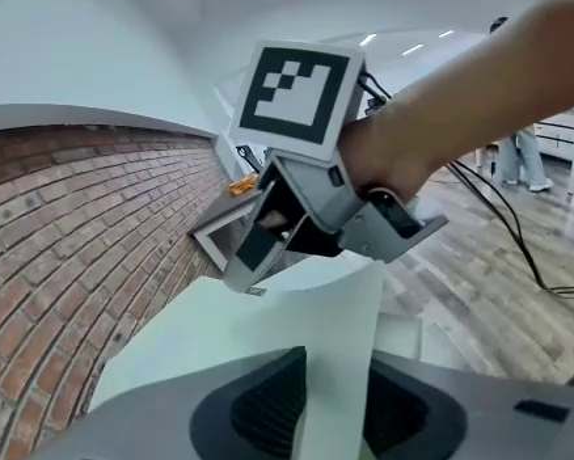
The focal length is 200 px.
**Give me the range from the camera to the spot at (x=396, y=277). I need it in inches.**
Close to 41.2in.

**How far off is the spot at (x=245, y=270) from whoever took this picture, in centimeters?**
I'd estimate 15.5cm.

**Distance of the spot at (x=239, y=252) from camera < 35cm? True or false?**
true

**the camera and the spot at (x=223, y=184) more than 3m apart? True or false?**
false

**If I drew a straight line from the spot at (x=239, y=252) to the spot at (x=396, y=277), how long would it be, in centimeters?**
Just about 116.2cm.

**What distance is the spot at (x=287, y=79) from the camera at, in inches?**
Its depth is about 3.8in.

